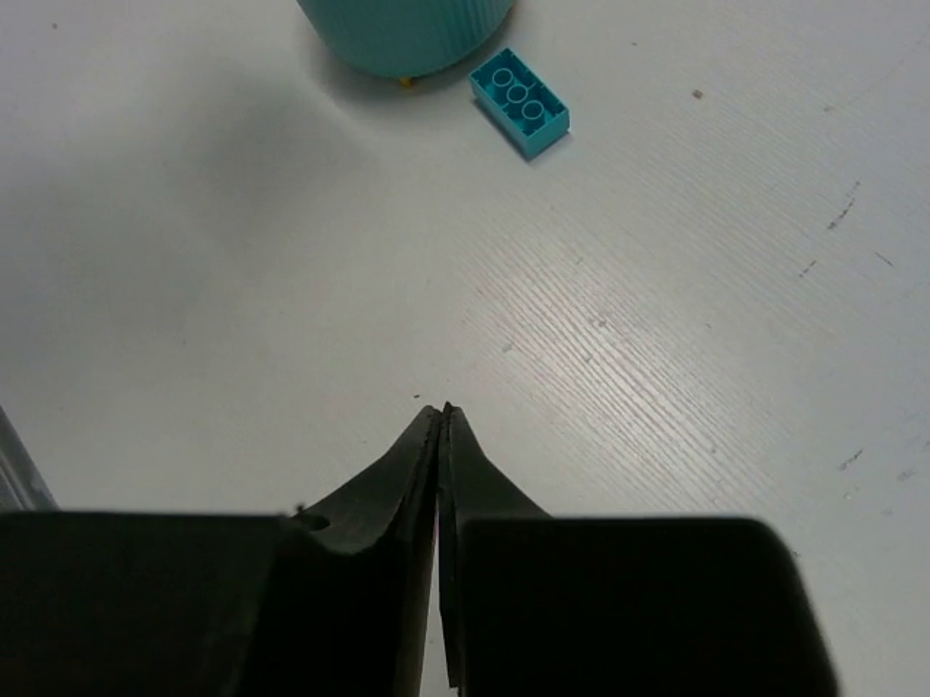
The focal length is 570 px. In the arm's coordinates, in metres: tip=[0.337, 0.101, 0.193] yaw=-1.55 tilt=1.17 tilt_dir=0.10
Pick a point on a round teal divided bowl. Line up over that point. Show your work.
Round teal divided bowl: pixel (385, 37)
Spot straight below the gripper: (514, 473)
Gap right in the picture ≈ -0.064 m
Gap up in the picture ≈ 0.250 m
Picture right, in the arm's axes = (cos(yaw), sin(yaw)) = (cos(-1.55), sin(-1.55)) = (0.021, -1.000)
Picture up, in the arm's axes = (-sin(yaw), cos(yaw)) = (1.000, 0.021)
Move = gap right × picture right + gap up × picture up = -0.064 × (0.021, -1.000) + 0.250 × (1.000, 0.021) = (0.249, 0.069) m
New position = tip + move = (0.337, 0.101) + (0.249, 0.069) = (0.586, 0.170) m
Length of the move = √(0.249² + 0.069²) = 0.258 m
Lined up to begin with (within 0.02 m)? 0.258 ≥ 0.02, so no
